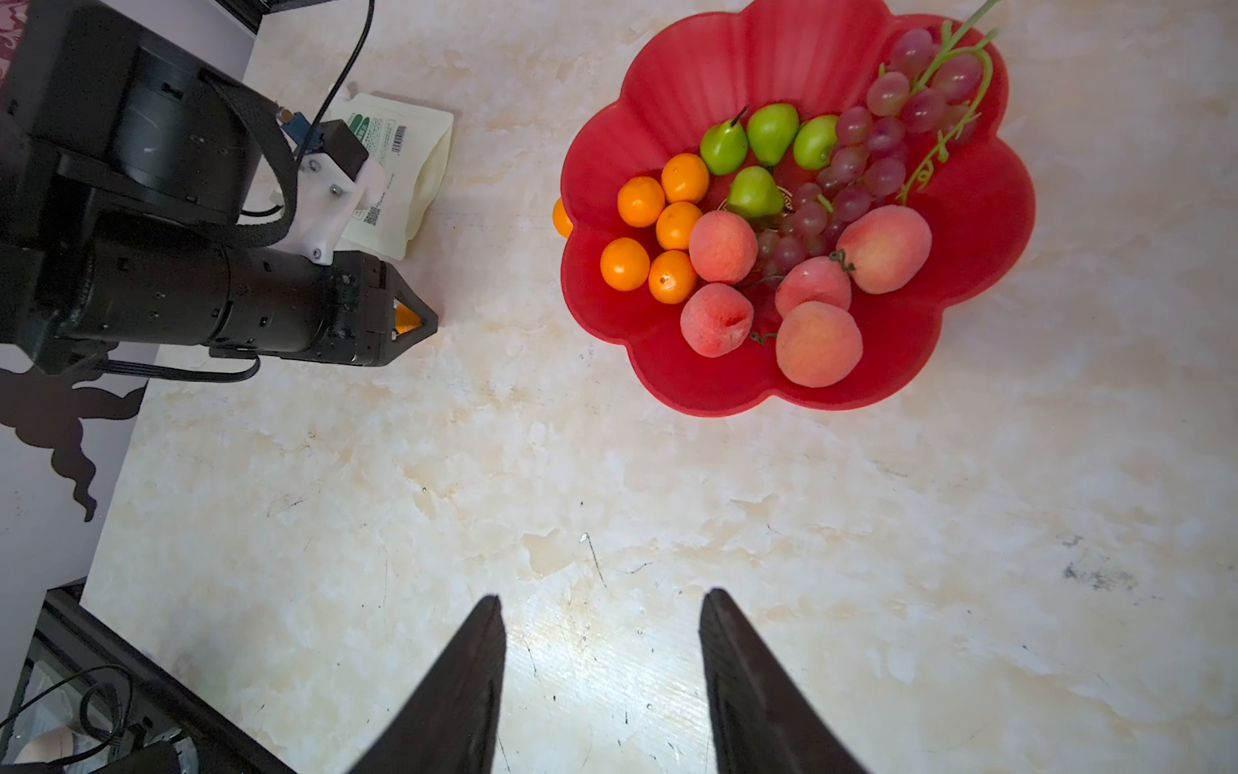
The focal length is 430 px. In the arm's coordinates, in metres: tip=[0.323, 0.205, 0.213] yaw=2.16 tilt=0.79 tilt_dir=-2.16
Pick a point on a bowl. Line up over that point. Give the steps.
Bowl: at (971, 221)
Going straight down, the gripper lands at: (710, 530)
Gap right in the image: about 0.146 m
Gap up in the image: about 0.149 m
Image right, in the arm's axes = (cos(yaw), sin(yaw)) = (cos(2.16), sin(2.16)) = (-0.556, 0.831)
Image up, in the arm's axes = (-sin(yaw), cos(yaw)) = (-0.831, -0.556)
Move = gap right * image right + gap up * image up = 0.146 * (-0.556, 0.831) + 0.149 * (-0.831, -0.556) = (-0.205, 0.038) m
Goal = tip + move = (0.323, 0.205) + (-0.205, 0.038) = (0.118, 0.243) m
Distance to move = sqrt((-0.205)^2 + 0.038^2) = 0.208 m
Already lined up (within 0.02 m)? 0.208 >= 0.02, so no
